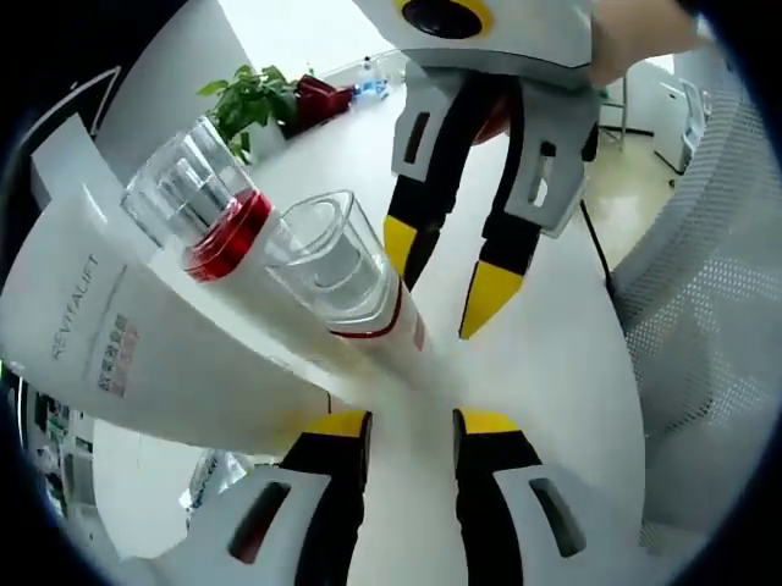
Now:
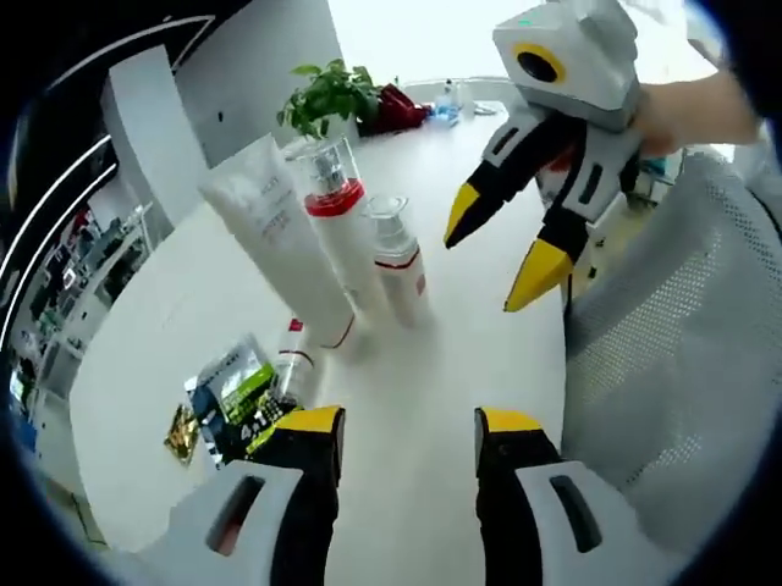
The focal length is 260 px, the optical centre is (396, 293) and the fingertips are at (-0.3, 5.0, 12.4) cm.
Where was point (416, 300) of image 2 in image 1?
[417, 356]
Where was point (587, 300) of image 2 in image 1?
[627, 278]
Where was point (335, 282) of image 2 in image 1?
[277, 367]
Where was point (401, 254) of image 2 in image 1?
[371, 316]
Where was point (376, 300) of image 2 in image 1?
[358, 363]
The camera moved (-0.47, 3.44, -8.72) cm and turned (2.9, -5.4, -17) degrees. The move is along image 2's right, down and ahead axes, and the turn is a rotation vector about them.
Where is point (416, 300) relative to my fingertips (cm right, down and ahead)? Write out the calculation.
In image 1: (417, 356)
Lens distortion: small
Without the rotation = (417, 356) rotated by (-2.9, 5.4, 17) degrees = (420, 378)
Shift in y = 378 - 300 = 78 px
Pixels from centre = 378 - 293 = 85 px
Depth = (focal length × move down - pixels from centre × move ahead) / shift = (260 × 3.44 - 85 × (-8.72)) / 78 = (894.4 - (-741.2)) / 78 = 1635.6 / 78 = 21.0 cm
Right of the camera = (x - centre x) × depth / focal length = (416 - 396) × 21.0 / 260 = 1.6 cm
Down from the camera = (y - centre y) × depth / focal length = (300 - 293) × 21.0 / 260 = 0.6 cm
From the fingertips = (right, down, depth) - fingertips = (1.6, 0.6, 21.0) - (-0.3, 5.0, 12.4) = (1.9, -4.4, 8.6) cm
Between the fingers? no
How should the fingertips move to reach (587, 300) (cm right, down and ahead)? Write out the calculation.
In image 1: (627, 278)
Lens distortion: too large to triangulate
Estimated depth ≈ 19.4 cm
Right of the camera ≈ 17.7 cm
Down from the camera ≈ 0.7 cm
From the fingertips = (right, down, depth) - fingertips = (17.7, 0.7, 19.4) - (-0.3, 5.0, 12.4) = (18.0, -4.3, 7.0) cm
Between the fingers? no
